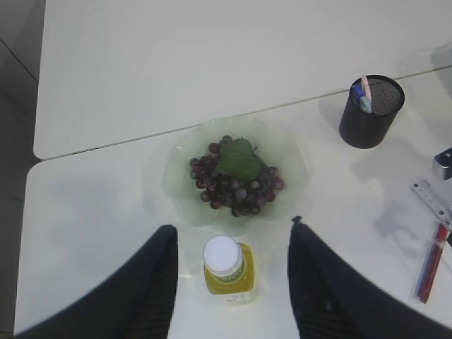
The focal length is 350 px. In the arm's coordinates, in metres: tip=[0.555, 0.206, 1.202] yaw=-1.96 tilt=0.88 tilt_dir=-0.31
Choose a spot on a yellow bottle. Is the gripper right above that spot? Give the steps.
Yellow bottle: at (228, 268)
Going straight down, the gripper lands at: (257, 328)
Offset right in the image ≈ -0.024 m
Offset up in the image ≈ 0.043 m
Image right, in the arm's axes = (cos(yaw), sin(yaw)) = (cos(-1.96), sin(-1.96)) = (-0.379, -0.925)
Image up, in the arm's axes = (-sin(yaw), cos(yaw)) = (0.925, -0.379)
Move = offset right · image right + offset up · image up = -0.024 · (-0.379, -0.925) + 0.043 · (0.925, -0.379) = (0.049, 0.006) m
New position = tip + move = (0.555, 0.206) + (0.049, 0.006) = (0.604, 0.212) m
Distance to move = √(0.049² + 0.006²) = 0.049 m
Lined up (within 0.02 m)? 0.049 ≥ 0.02, so no
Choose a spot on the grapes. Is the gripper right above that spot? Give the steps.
Grapes: at (236, 187)
Going straight down, the gripper lands at: (257, 328)
Offset right in the image ≈ -0.025 m
Offset up in the image ≈ 0.201 m
Image right, in the arm's axes = (cos(yaw), sin(yaw)) = (cos(-1.96), sin(-1.96)) = (-0.379, -0.925)
Image up, in the arm's axes = (-sin(yaw), cos(yaw)) = (0.925, -0.379)
Move = offset right · image right + offset up · image up = -0.025 · (-0.379, -0.925) + 0.201 · (0.925, -0.379) = (0.195, -0.053) m
New position = tip + move = (0.555, 0.206) + (0.195, -0.053) = (0.750, 0.153) m
Distance to move = √(0.195² + (-0.053)²) = 0.202 m
Lined up (within 0.02 m)? 0.202 ≥ 0.02, so no
